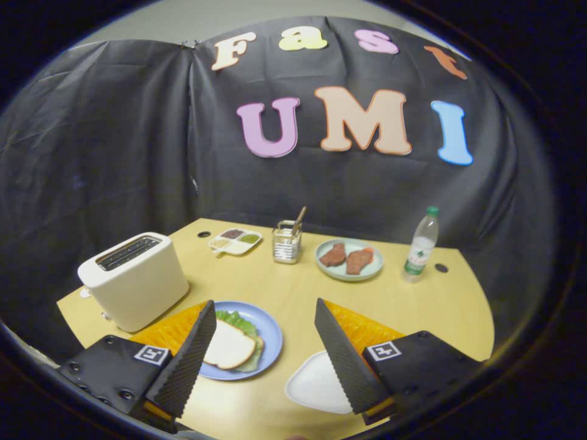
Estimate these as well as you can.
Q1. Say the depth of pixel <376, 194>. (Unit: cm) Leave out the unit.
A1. 74.1

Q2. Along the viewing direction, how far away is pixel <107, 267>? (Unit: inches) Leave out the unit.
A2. 9.1

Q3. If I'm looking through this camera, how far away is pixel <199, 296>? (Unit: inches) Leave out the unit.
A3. 16.4

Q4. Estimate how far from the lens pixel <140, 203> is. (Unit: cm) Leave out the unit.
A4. 71.3

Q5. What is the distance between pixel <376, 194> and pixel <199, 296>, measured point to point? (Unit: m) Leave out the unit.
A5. 0.722

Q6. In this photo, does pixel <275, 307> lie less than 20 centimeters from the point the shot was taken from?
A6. no

